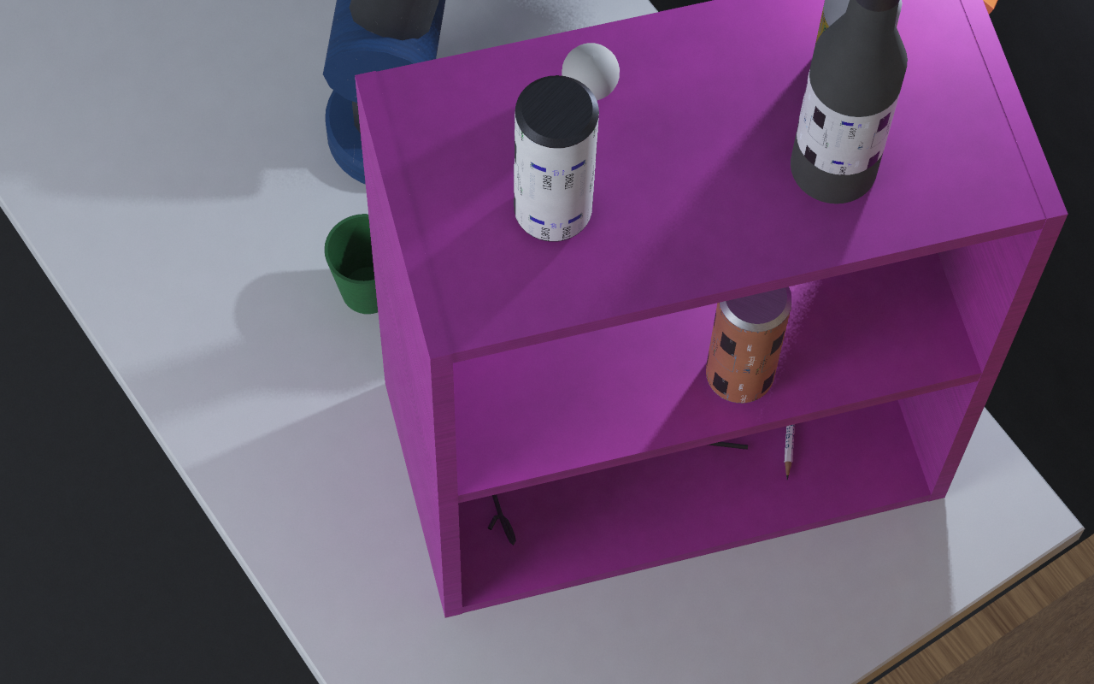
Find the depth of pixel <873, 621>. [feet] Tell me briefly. Close to 6.9 ft.
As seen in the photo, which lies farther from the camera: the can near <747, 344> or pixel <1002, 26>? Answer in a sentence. Pixel <1002, 26> sits farther back.
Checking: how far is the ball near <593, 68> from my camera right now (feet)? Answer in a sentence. Its depth is about 5.5 ft.
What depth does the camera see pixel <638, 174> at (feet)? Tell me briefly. Estimated at 5.6 ft.
